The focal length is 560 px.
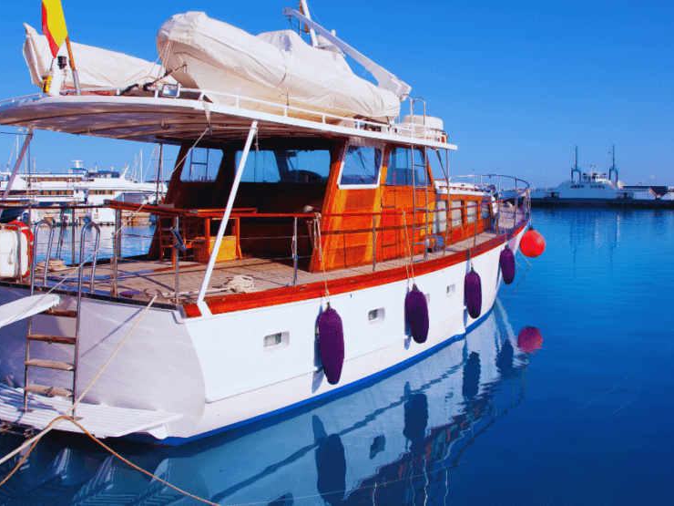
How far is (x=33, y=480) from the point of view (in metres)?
6.25

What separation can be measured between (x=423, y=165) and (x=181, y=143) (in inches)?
165

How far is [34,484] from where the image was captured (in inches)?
242

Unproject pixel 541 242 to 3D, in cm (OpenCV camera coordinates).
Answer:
(522, -28, 1398)

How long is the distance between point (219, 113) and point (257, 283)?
84.9 inches

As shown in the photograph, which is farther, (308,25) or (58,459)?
(308,25)

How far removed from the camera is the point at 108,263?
890cm

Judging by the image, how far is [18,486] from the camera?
613 cm

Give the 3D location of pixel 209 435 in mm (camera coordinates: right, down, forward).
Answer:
(-1474, 2134, 6757)

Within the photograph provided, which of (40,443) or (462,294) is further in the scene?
(462,294)

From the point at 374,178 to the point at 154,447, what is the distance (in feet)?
16.2

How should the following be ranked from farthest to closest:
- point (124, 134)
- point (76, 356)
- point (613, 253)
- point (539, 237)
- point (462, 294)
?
point (613, 253), point (539, 237), point (462, 294), point (124, 134), point (76, 356)

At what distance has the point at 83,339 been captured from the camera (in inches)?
240

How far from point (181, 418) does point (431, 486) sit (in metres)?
2.77

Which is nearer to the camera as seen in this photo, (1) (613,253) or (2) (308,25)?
(2) (308,25)

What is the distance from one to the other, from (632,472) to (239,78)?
6.20 metres

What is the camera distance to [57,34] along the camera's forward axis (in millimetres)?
6012

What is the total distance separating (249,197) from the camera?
952 cm

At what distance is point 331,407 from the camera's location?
25.8 feet

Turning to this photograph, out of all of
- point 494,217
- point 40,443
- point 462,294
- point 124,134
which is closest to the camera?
point 40,443

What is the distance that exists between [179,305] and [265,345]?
127 cm

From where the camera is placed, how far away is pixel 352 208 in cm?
850

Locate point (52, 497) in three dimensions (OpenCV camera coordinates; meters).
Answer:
(-2.82, 2.43, 5.89)
